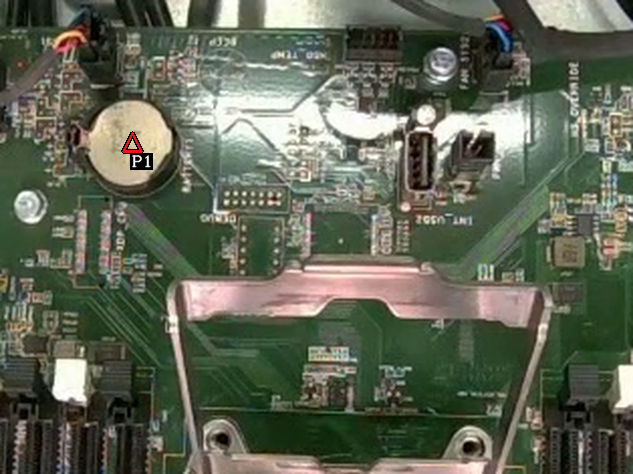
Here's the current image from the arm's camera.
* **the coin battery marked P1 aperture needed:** 0.022 m
